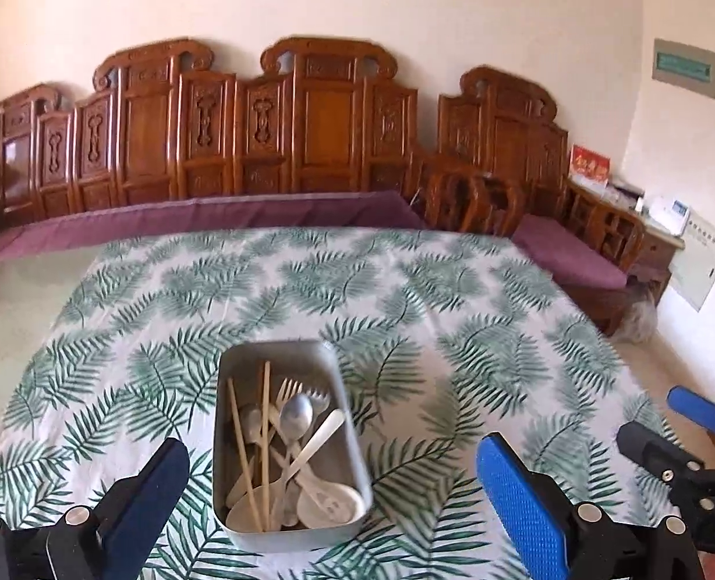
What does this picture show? It shows a metal tray of utensils on a table with a leafy cloth, with robot grippers in front and carved wooden seating behind.
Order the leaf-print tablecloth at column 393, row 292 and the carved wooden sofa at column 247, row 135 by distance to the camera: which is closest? the leaf-print tablecloth
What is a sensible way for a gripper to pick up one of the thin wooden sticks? Close the jaws gently across the middle of the stick and lift it straight up so it doesn't snap or drag other things along.
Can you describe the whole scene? A table covered in a white cloth with green leaves holds a grey tray of chopsticks, spoons and other utensils. Black and blue gripper parts reach in from the bottom and right edges. Behind the table, carved wooden seats with purple cushions stand against a pale wall.
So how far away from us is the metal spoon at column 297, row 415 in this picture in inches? 12.3 inches
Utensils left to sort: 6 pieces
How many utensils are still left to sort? There are 6 pieces left to sort.
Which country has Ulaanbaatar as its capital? Ulaanbaatar is the capital of Mongolia.
